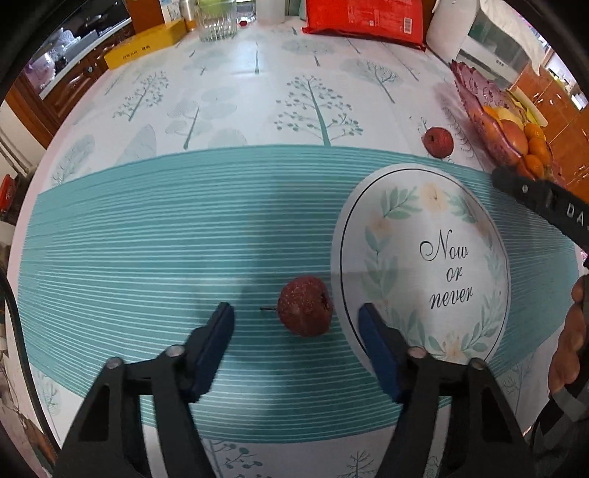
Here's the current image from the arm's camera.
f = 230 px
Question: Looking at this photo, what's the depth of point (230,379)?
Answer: 124 millimetres

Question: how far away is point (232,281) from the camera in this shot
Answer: 144 millimetres

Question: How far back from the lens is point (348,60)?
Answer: 244 millimetres

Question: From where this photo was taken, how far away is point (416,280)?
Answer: 150 millimetres

